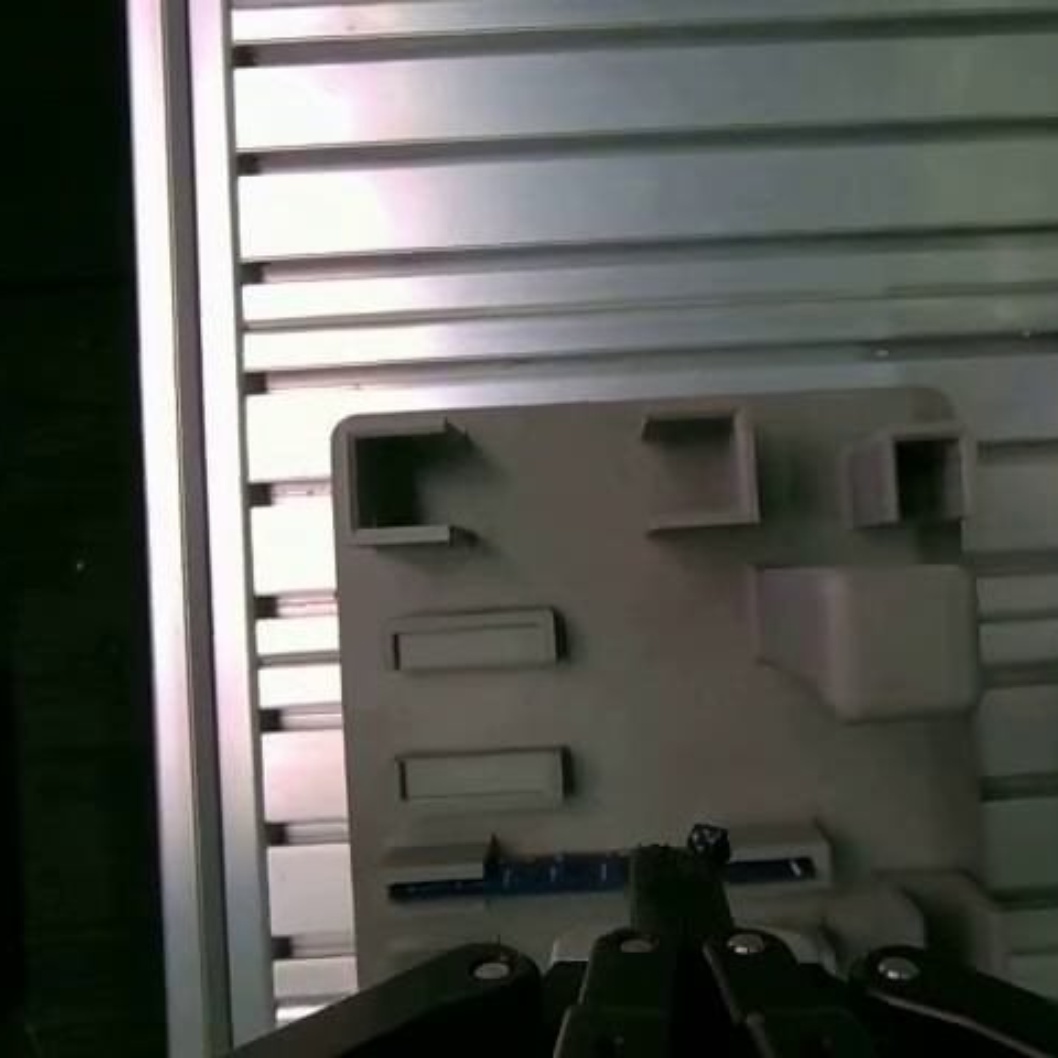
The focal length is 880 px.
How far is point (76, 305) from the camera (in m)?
1.117
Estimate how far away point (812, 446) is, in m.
0.304
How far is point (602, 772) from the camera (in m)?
0.299
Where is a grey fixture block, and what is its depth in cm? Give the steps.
Position in the image: (880, 640)
Opposite edges: (866, 569), (866, 719)
Apparent size = 719 - 569 = 150 px
True size ≈ 2.8 cm
Depth = focal length * true size / apparent size = 880 * 2.8 / 150 = 16.4 cm
